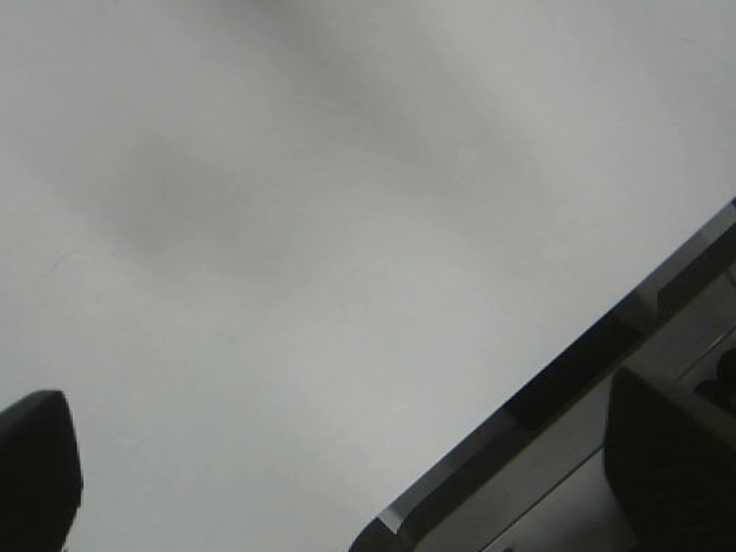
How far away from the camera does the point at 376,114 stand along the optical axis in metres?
0.28

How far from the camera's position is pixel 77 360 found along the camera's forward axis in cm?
28.0

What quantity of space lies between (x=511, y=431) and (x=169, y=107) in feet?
1.33

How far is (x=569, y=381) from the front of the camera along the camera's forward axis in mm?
552

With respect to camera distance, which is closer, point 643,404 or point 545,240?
point 643,404

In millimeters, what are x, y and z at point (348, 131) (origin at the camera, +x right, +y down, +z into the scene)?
(-8, -60, 278)

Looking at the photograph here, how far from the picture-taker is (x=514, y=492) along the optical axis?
0.54 metres

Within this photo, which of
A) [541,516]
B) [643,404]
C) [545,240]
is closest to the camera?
[643,404]

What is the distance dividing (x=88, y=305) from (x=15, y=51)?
4.00 inches

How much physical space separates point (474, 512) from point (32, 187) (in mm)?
410

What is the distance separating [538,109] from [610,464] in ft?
0.65

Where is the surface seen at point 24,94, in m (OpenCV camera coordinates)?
(-0.132, -0.070, 0.256)

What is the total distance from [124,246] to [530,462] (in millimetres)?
379

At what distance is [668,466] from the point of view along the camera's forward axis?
105mm

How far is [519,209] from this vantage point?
29.6 centimetres

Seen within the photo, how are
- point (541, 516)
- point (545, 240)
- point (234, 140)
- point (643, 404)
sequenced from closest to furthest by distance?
1. point (643, 404)
2. point (234, 140)
3. point (545, 240)
4. point (541, 516)

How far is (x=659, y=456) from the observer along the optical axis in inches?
4.19

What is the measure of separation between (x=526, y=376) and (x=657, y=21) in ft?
0.53

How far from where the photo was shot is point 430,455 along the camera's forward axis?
0.31 metres

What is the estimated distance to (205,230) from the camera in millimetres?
277

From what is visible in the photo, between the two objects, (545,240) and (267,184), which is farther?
(545,240)

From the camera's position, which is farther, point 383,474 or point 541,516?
point 541,516

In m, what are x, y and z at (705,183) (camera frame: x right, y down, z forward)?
(0.149, -0.041, 0.306)
